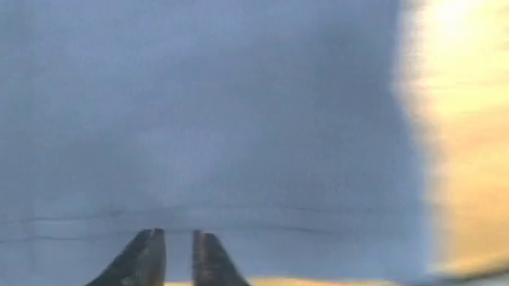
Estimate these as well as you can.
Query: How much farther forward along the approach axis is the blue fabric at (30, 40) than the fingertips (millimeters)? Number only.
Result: 50
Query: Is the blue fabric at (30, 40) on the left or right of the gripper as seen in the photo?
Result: left
